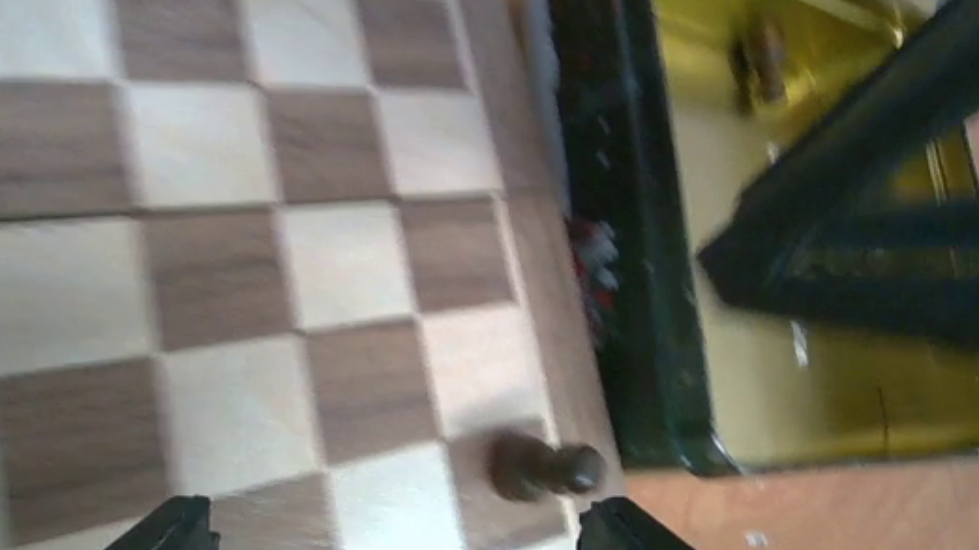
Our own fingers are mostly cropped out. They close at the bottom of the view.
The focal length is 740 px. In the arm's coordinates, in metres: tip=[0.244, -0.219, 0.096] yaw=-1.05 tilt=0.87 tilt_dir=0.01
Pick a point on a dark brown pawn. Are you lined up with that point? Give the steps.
Dark brown pawn: pixel (527, 472)
Where the gripper would land if it went straight down: (250, 531)
Offset right in the picture ≈ 0.063 m
Offset up in the picture ≈ 0.013 m
Picture right, in the arm's axes = (cos(yaw), sin(yaw)) = (cos(-1.05), sin(-1.05)) = (0.498, -0.867)
Picture up, in the arm's axes = (-sin(yaw), cos(yaw)) = (0.867, 0.498)
Move = offset right * picture right + offset up * picture up = 0.063 * (0.498, -0.867) + 0.013 * (0.867, 0.498) = (0.043, -0.048) m
New position = tip + move = (0.244, -0.219) + (0.043, -0.048) = (0.287, -0.267) m
Distance to move = sqrt(0.043^2 + (-0.048)^2) = 0.064 m
Lined up (within 0.02 m)? 0.064 >= 0.02, so no
